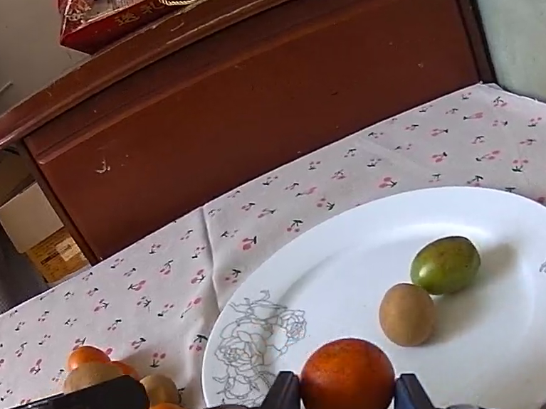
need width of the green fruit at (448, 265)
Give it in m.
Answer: Approx. 0.035 metres
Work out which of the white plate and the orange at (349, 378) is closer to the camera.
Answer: The orange
